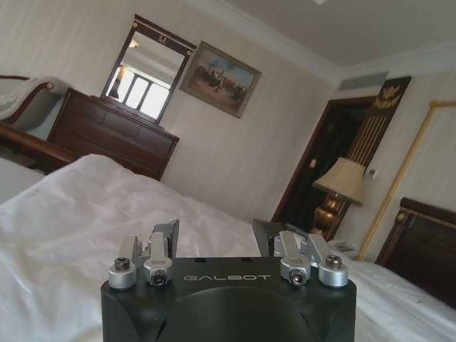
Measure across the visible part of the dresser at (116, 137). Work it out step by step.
Real size ≈ 115.0 cm
Edge pixels: (59, 113), (168, 160)
Apparent size = √((168 - 59)² + (160 - 113)²) = 119 px
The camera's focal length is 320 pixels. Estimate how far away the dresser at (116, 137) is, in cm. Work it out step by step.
Distance = focal length · real size / apparent size = 320 · 115.0 / 119 = 309.2 cm
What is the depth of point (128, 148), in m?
3.184
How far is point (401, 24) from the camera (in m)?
2.624
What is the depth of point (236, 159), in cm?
387.3
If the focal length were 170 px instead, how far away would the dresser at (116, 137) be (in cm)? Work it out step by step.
Distance = focal length · real size / apparent size = 170 · 115.0 / 119 = 164.3 cm
